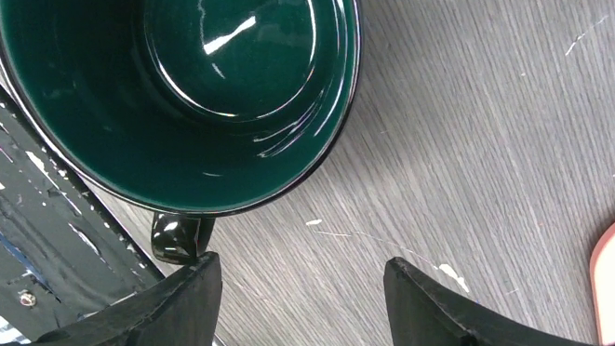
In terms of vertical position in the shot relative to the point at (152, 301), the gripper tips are further up.
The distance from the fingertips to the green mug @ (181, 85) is 9 centimeters.
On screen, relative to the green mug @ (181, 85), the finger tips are lower.
